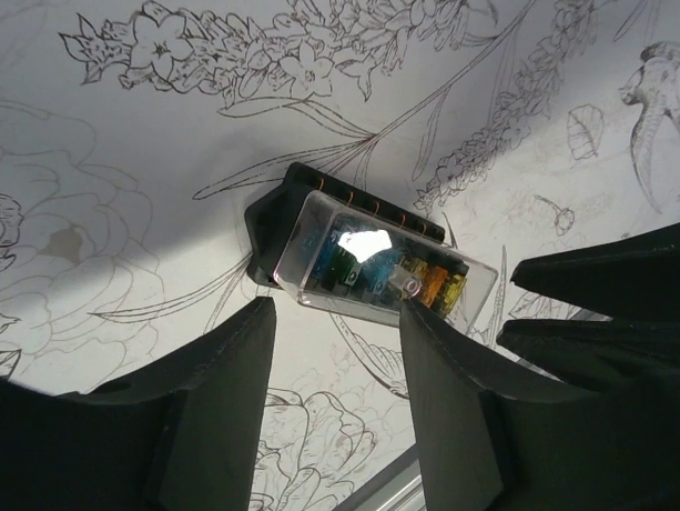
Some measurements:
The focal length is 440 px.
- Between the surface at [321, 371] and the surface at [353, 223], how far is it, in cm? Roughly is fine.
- 10cm
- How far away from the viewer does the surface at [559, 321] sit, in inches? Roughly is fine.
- 6in
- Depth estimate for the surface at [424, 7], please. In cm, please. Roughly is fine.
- 18cm
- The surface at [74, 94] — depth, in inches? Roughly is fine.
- 5in
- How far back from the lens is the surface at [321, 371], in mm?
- 226mm
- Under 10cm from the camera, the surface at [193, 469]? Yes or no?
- yes
